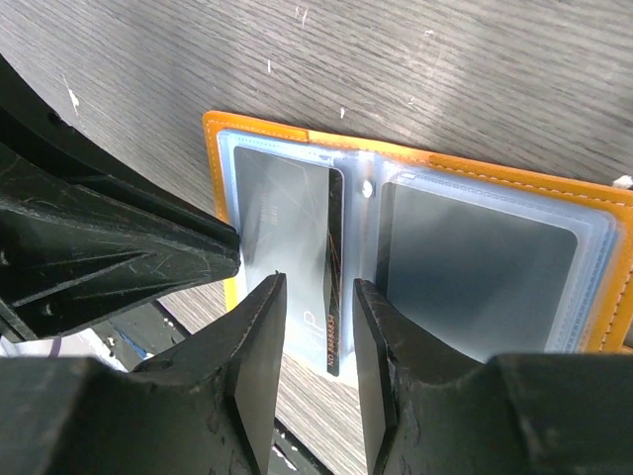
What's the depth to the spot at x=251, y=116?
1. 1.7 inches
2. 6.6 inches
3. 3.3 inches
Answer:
2.
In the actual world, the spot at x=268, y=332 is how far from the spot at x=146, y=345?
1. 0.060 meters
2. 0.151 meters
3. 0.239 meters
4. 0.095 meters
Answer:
3.
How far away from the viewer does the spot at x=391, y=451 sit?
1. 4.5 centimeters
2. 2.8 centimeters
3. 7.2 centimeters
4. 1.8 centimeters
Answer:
3.
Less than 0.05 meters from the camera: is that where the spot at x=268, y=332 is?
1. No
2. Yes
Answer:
1.
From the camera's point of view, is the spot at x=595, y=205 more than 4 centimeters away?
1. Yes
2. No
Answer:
1.
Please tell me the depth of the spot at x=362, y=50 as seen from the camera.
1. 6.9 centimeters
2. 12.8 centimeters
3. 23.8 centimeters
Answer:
2.
